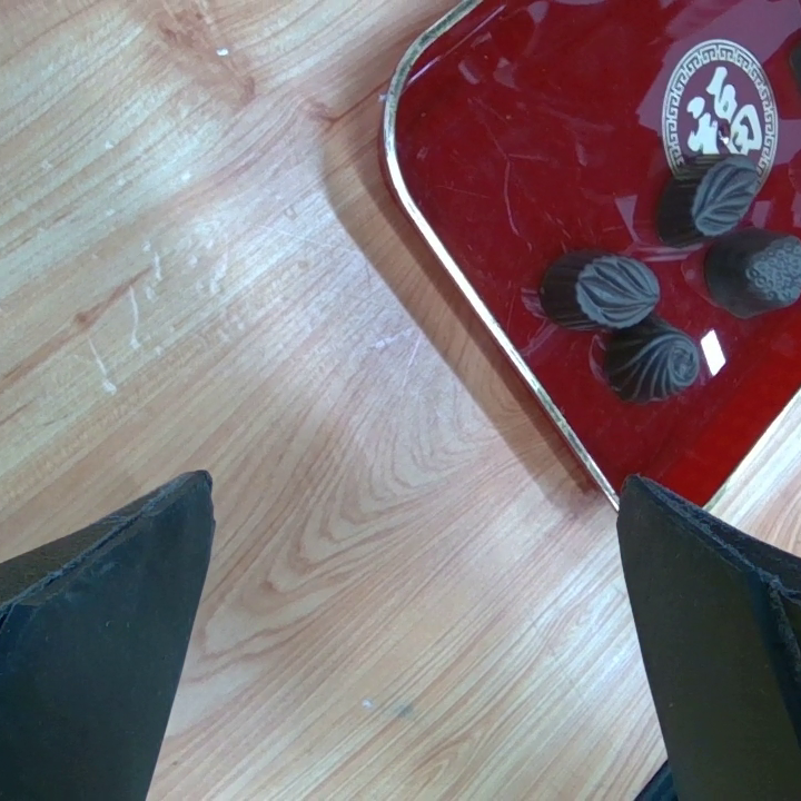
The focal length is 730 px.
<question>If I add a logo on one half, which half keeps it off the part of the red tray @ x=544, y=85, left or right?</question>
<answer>left</answer>
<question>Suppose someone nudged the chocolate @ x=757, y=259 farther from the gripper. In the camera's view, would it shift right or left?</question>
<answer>right</answer>
